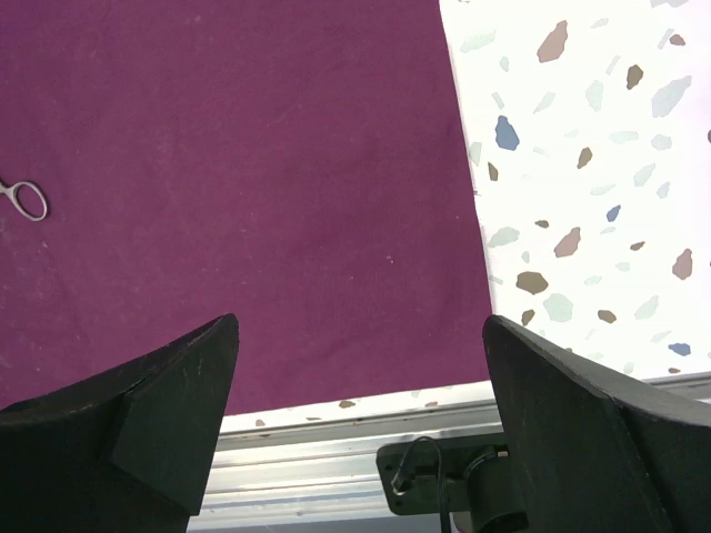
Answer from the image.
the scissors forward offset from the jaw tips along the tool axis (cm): 15.8
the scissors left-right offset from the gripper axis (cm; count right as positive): -24.9
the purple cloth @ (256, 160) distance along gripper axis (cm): 15.4
